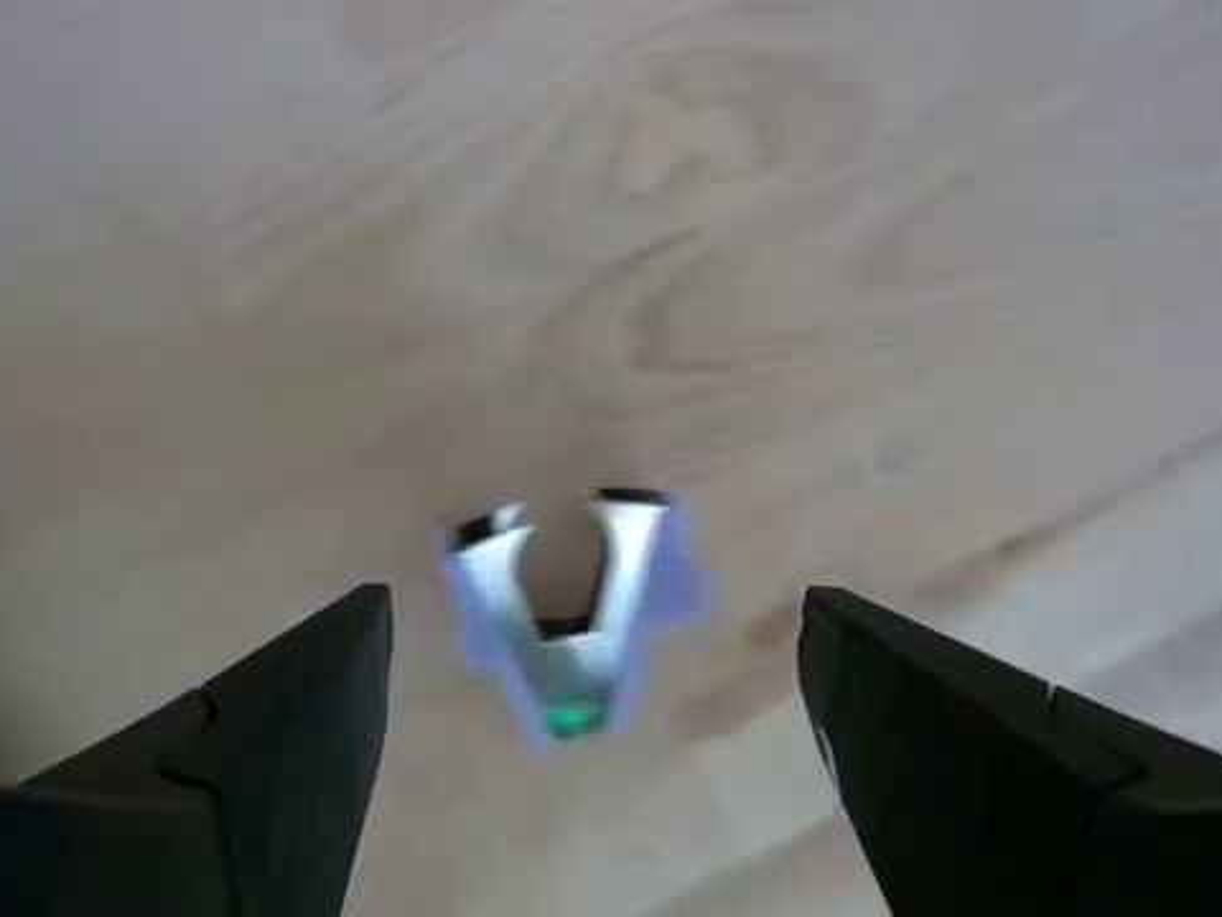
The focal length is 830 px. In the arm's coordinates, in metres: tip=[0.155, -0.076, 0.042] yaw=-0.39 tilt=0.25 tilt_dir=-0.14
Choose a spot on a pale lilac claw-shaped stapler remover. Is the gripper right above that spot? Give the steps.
Pale lilac claw-shaped stapler remover: pixel (571, 676)
Going straight down, the gripper lands at: (497, 487)
Error right in the image ≈ 0.011 m
Error up in the image ≈ -0.035 m
Image right, in the arm's axes = (cos(yaw), sin(yaw)) = (cos(-0.39), sin(-0.39)) = (0.925, -0.380)
Image up, in the arm's axes = (-sin(yaw), cos(yaw)) = (0.380, 0.925)
Move = error right * image right + error up * image up = 0.011 * (0.925, -0.380) + (-0.035) * (0.380, 0.925) = (-0.003, -0.037) m
Target = tip + move = (0.155, -0.076) + (-0.003, -0.037) = (0.152, -0.113) m
Length of the move = sqrt((-0.003)^2 + (-0.037)^2) = 0.037 m
Lined up (within 0.02 m)? 0.037 >= 0.02, so no
